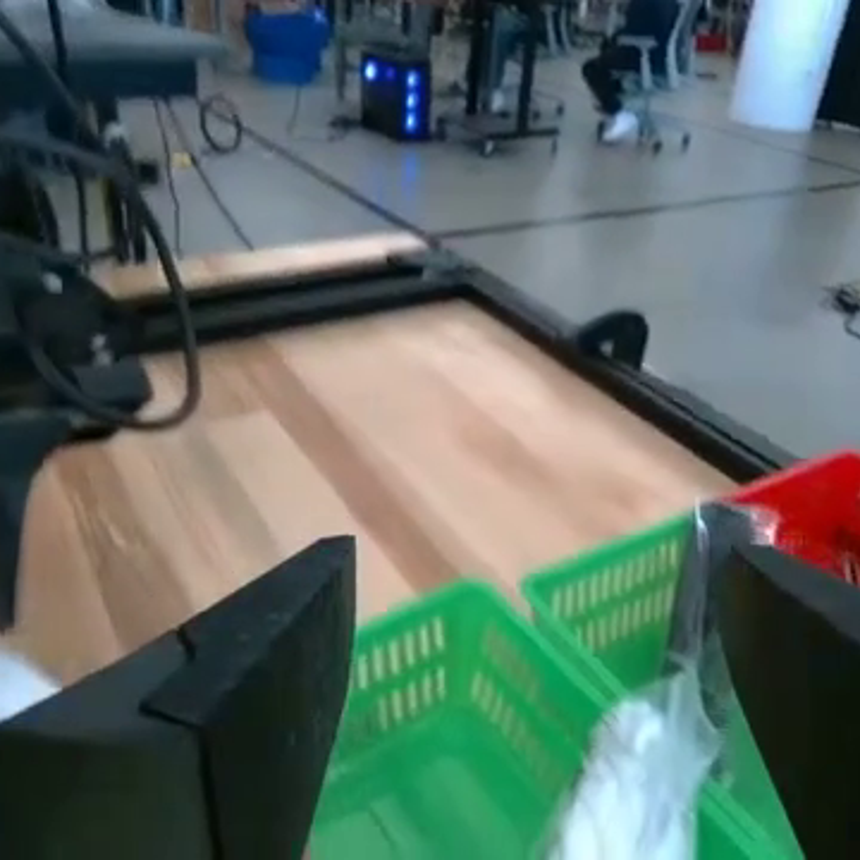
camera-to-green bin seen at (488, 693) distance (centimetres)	31.4
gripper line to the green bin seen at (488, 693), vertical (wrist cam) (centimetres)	15.3 down
